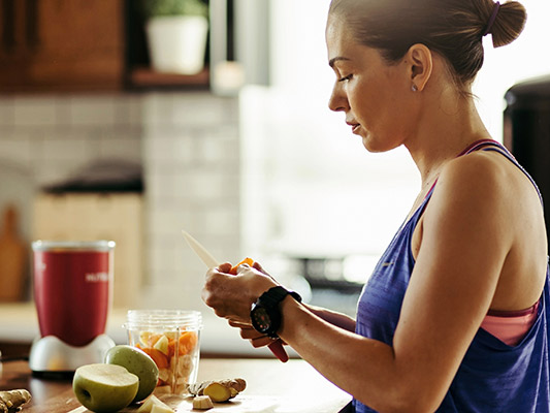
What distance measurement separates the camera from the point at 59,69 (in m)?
3.71

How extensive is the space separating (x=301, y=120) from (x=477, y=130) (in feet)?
8.11

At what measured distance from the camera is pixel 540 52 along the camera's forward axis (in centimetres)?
361

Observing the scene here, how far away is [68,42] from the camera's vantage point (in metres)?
3.70

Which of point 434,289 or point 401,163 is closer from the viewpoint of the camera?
point 434,289

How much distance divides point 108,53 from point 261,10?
2.01 ft

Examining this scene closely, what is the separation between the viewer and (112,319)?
349 centimetres

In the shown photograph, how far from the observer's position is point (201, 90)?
11.9ft

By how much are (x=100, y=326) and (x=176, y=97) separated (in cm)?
190

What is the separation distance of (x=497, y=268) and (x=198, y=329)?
1.95 feet

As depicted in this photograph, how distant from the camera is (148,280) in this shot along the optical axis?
3791 millimetres

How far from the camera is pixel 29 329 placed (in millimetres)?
3402

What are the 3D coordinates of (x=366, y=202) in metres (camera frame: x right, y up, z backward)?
(0.35, 0.01, -3.84)

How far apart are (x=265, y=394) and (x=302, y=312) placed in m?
0.28

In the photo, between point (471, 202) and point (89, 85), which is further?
point (89, 85)

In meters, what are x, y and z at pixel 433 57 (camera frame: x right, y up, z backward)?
(0.23, 0.21, -1.42)

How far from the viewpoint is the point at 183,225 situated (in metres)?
3.73

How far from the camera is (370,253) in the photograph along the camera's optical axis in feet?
12.1

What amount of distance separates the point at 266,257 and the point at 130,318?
2092mm

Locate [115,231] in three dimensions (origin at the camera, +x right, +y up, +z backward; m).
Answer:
(-0.61, -0.10, -3.80)

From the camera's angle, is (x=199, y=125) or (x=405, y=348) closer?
(x=405, y=348)
